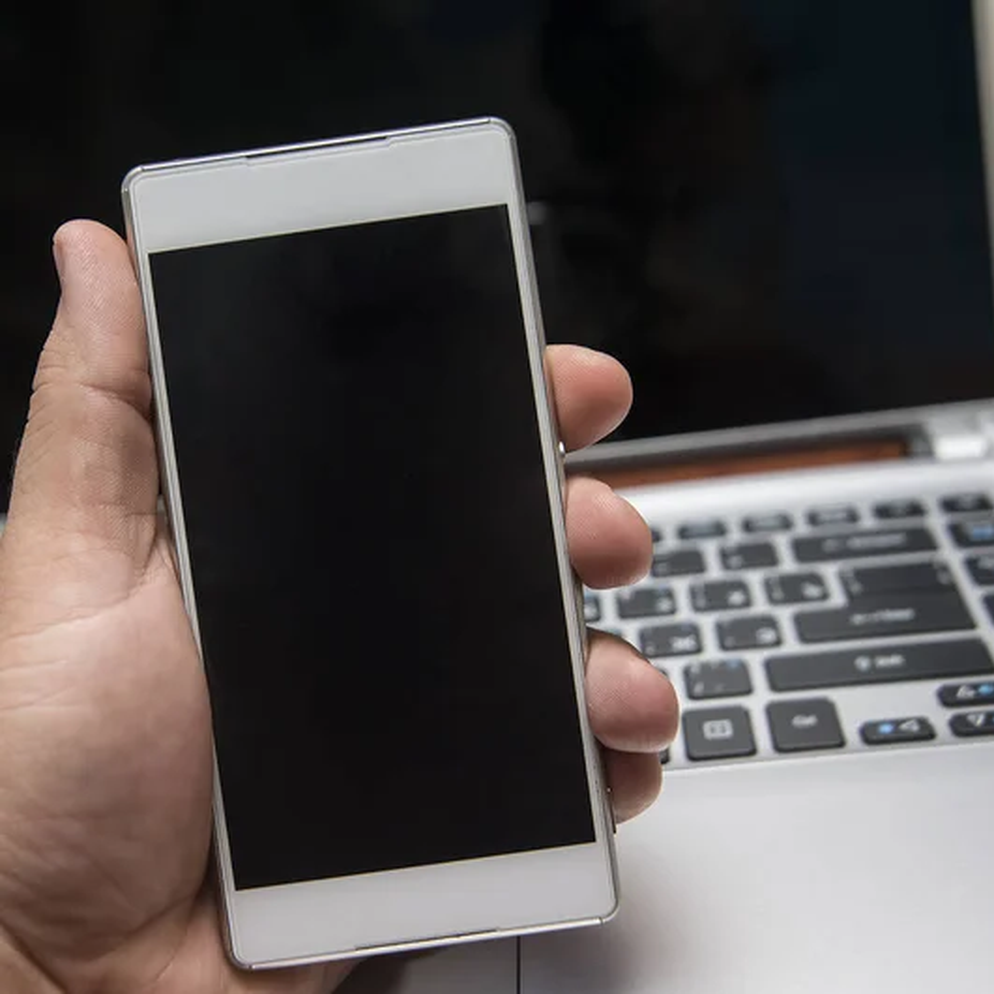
- Report the point-to-point distance between the smartphone at [371, 540] and point [826, 833].
[a] 0.105 m
[b] 0.206 m
- a
- Work out how far the keyboard key at [878, 665] is from the camera's viewpoint.
[a] 0.043 m
[b] 0.171 m
[c] 0.085 m
[d] 0.342 m
- d
- What's the as-the-crow-flies distance from the arrow key at [897, 730] to the enter key at [886, 618]?
[a] 0.033 m
[b] 0.015 m
[c] 0.022 m
- a
- Depth reading at the enter key at [886, 618]?
[a] 0.353 m
[b] 0.181 m
- a
